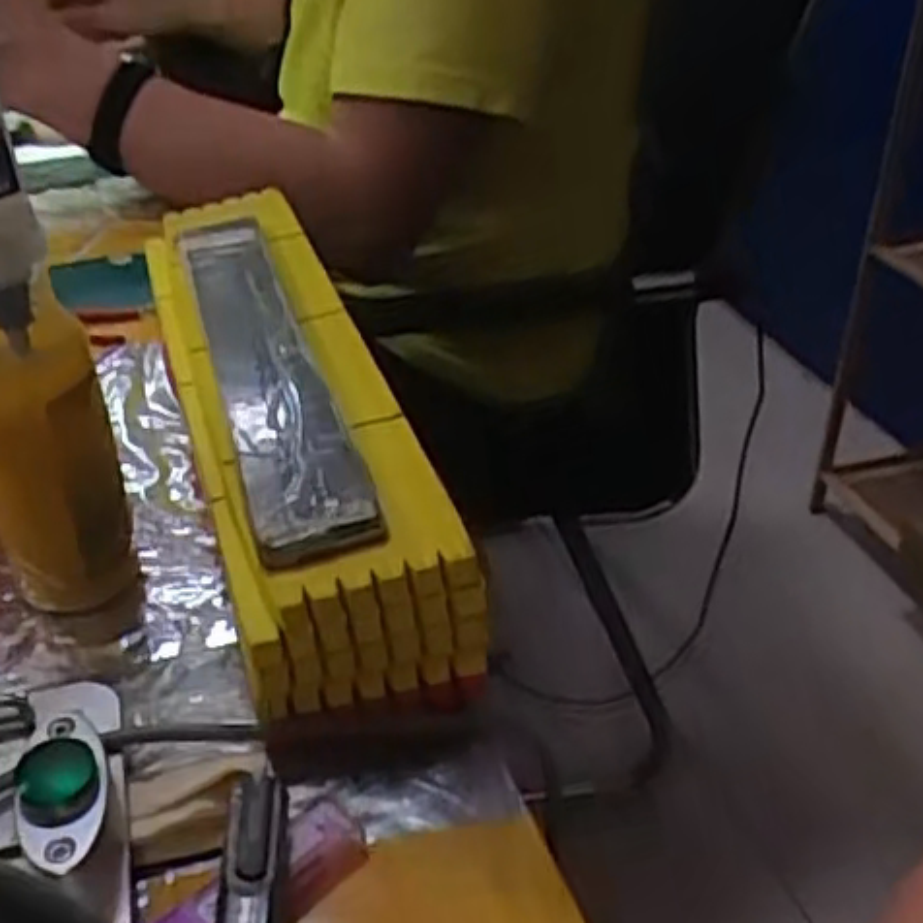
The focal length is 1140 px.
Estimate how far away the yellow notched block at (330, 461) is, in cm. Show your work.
Edge pixels: (260, 191), (387, 700)
True size ≈ 23.6 cm
Size in pixels = sqrt((387 - 260)^2 + (700 - 191)^2) = 525 px
Depth = focal length * true size / size in pixels = 1140 * 23.6 / 525 = 51.2 cm
